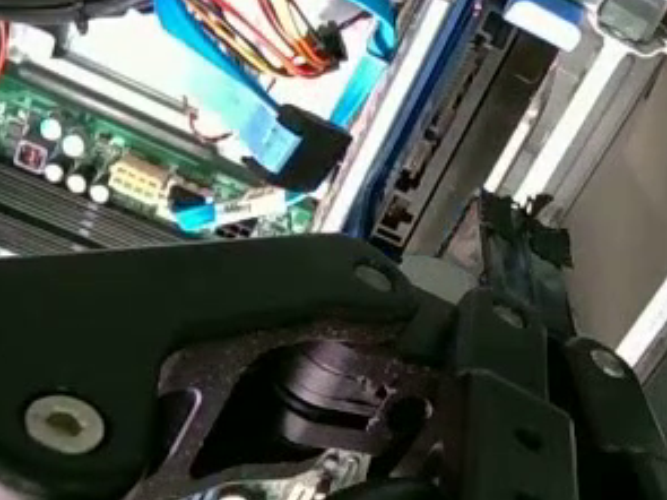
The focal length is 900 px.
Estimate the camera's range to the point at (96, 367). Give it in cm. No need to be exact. 8 cm
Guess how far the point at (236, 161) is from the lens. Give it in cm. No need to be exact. 37 cm
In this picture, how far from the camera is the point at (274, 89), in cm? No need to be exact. 36 cm
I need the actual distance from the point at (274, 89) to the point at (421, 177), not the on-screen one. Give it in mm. 157 mm
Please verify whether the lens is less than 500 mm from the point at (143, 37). yes
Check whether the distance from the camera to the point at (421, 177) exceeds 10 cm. yes
